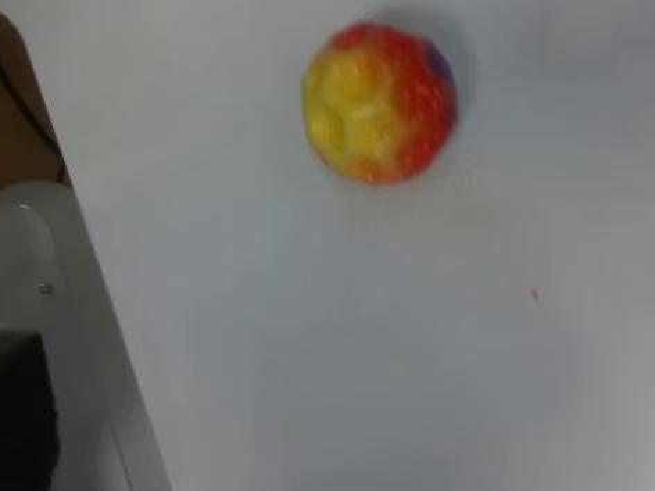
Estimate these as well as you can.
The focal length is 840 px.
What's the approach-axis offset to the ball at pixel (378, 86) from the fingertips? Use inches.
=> 8.6 inches
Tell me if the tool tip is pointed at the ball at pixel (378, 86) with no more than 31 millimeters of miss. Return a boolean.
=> true
